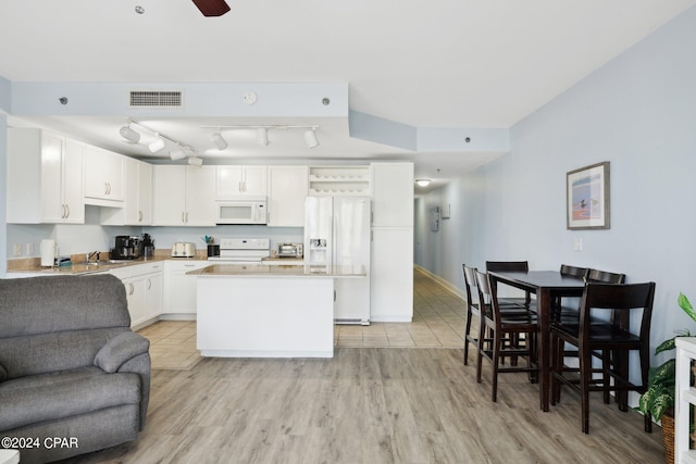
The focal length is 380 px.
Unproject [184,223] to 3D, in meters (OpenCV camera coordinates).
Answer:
(-2.30, -0.12, 5.36)

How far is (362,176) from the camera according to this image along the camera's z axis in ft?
17.6

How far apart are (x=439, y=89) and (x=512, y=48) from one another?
0.89 m

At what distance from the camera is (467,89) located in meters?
3.62

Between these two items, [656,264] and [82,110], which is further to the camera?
[82,110]

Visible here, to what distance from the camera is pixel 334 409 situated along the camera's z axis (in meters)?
2.63

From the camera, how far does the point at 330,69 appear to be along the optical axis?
3.20 m

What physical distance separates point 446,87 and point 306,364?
2889 mm

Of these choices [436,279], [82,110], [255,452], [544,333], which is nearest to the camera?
[255,452]

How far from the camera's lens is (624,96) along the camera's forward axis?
110 inches

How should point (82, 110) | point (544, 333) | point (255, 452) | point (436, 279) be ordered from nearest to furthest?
point (255, 452) → point (544, 333) → point (82, 110) → point (436, 279)

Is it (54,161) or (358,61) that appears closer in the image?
(358,61)

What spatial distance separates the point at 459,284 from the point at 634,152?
4.64 m

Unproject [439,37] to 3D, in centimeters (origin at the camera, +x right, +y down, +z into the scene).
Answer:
(65, -137, 268)

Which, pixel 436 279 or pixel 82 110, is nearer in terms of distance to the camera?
pixel 82 110

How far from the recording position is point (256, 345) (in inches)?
142

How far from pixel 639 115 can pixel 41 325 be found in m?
4.16

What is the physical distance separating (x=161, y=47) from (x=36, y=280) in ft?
6.06

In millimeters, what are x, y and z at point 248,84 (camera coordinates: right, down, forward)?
(-915, -1359, 3498)

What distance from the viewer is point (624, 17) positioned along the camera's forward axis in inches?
94.1

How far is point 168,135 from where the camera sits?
4.21 m

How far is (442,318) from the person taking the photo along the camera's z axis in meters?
5.34

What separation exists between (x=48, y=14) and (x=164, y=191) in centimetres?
313
